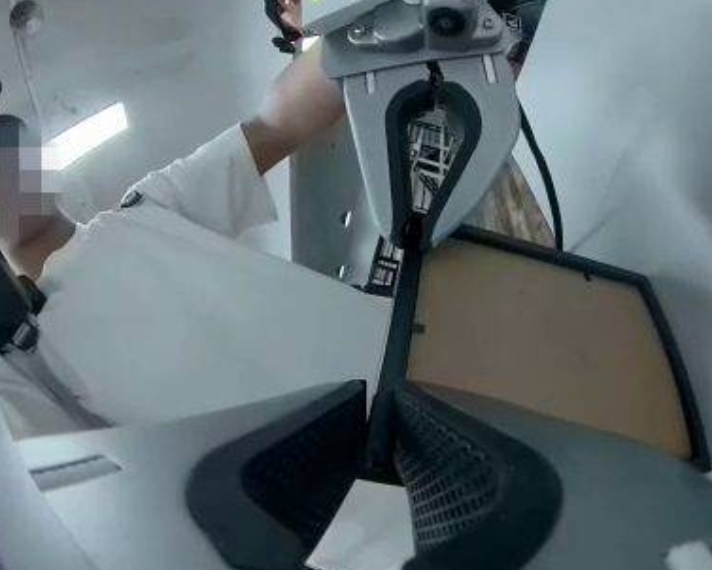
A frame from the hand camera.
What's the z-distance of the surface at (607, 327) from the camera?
around 13.8 cm

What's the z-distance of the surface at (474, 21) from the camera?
around 8.3 cm

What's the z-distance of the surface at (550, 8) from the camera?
around 32.0 cm

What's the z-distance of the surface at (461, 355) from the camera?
around 13.4 cm

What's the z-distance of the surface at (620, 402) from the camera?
around 12.1 cm

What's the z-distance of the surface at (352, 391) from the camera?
around 10.5 cm

